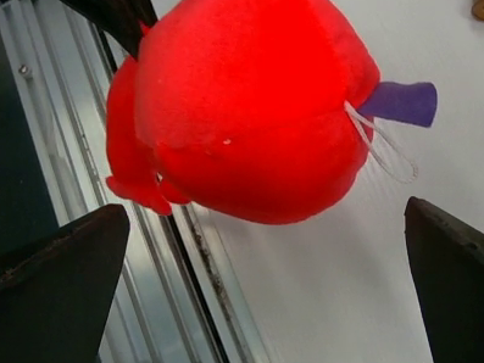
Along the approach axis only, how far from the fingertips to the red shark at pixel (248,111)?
Something like 44 mm.

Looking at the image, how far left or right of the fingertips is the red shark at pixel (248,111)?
Roughly 6 mm to the left for the red shark at pixel (248,111).

